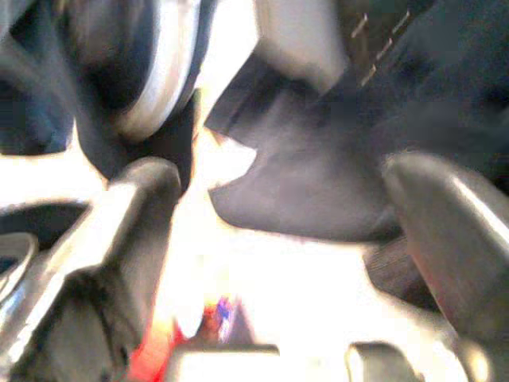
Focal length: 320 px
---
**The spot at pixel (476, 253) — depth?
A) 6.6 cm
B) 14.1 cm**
A

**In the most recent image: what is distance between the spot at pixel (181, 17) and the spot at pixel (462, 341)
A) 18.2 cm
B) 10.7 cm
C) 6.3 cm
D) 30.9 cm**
D

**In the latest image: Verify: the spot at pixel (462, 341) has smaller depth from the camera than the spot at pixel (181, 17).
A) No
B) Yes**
B

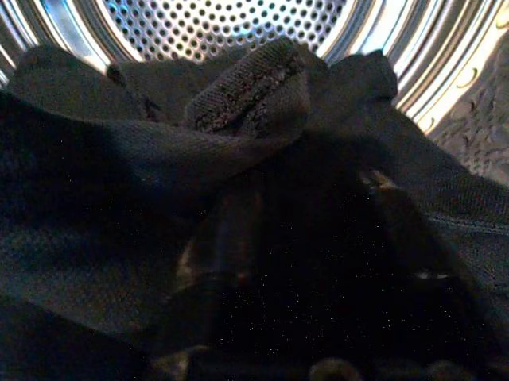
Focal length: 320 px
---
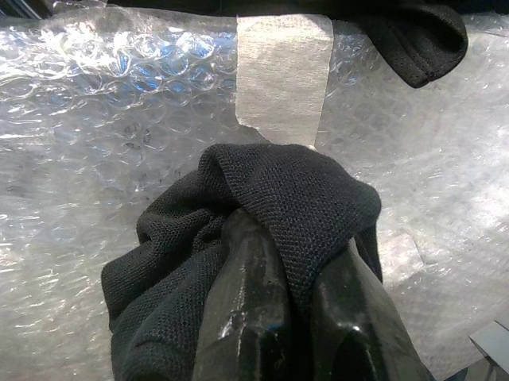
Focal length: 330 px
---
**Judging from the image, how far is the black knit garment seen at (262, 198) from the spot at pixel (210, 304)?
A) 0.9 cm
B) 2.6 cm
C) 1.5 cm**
B

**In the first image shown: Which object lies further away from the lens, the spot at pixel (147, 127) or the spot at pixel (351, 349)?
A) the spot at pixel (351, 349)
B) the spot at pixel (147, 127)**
B

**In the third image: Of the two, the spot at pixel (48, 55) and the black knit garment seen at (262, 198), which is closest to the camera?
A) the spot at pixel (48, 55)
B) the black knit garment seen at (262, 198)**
B

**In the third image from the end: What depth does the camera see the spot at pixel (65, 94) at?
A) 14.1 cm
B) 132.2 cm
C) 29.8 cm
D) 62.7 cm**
C

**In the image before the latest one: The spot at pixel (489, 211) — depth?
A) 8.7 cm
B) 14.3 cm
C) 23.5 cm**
A

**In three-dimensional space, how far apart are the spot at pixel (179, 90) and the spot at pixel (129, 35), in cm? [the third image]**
2.3 cm

